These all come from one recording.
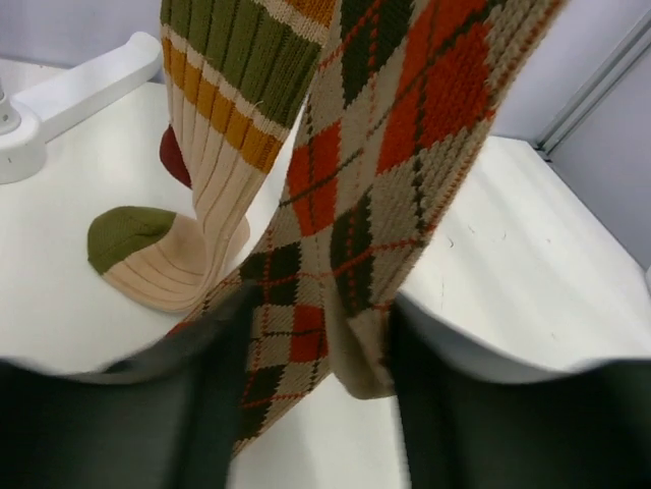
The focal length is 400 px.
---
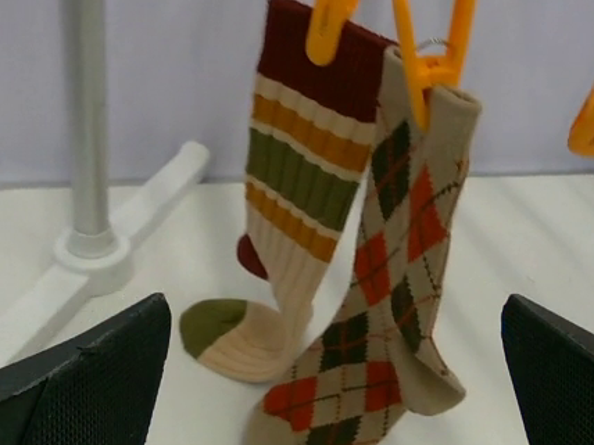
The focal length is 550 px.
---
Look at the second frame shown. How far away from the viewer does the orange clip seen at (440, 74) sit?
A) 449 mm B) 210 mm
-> B) 210 mm
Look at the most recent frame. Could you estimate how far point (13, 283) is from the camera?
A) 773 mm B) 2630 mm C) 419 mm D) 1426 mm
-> C) 419 mm
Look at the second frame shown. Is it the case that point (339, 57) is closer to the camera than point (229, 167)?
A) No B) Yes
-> B) Yes
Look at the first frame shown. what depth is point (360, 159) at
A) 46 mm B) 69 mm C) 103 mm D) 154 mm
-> C) 103 mm
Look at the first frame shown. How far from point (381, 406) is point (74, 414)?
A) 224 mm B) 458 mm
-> A) 224 mm
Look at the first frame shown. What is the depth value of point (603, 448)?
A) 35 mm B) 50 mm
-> A) 35 mm
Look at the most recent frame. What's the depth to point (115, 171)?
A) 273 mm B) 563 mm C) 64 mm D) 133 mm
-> B) 563 mm
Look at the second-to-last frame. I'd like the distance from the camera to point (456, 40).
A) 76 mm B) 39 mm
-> A) 76 mm
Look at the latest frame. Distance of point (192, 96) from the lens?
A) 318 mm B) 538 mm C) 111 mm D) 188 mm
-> B) 538 mm
